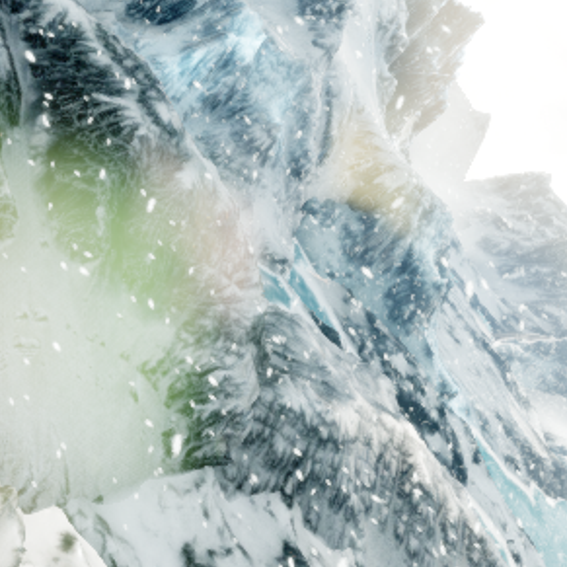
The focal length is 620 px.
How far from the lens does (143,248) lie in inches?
435

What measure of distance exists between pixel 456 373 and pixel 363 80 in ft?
56.1

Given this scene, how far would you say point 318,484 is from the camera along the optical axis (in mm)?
13543

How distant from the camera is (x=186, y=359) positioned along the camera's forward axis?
11.2 metres

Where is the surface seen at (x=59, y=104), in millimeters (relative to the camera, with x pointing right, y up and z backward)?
(-3748, 3040, -10234)

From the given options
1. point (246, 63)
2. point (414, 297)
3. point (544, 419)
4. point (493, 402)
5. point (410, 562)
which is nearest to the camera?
point (410, 562)

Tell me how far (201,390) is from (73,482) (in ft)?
9.86

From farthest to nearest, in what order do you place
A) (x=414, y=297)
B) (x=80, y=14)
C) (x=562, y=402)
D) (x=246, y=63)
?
(x=562, y=402) > (x=414, y=297) > (x=246, y=63) > (x=80, y=14)

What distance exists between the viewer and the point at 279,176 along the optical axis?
70.4ft

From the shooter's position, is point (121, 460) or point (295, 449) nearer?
point (121, 460)

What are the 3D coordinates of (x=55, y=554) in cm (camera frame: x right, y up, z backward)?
(-254, -296, -758)

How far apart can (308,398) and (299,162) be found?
36.2 feet

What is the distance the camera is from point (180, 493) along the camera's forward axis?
10.4 metres

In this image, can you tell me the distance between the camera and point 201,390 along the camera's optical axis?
11.2 meters

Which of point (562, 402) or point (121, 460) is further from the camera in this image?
point (562, 402)

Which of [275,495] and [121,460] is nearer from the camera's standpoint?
[121,460]

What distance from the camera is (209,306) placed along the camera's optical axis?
11727 mm

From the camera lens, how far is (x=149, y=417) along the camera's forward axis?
10.2 m

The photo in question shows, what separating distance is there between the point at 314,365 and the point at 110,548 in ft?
26.3

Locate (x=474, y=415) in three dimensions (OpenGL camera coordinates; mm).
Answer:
(9835, -6561, -32965)

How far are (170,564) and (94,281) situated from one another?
4.28 metres

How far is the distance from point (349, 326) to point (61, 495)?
1611 cm

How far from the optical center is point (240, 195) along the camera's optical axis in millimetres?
19437
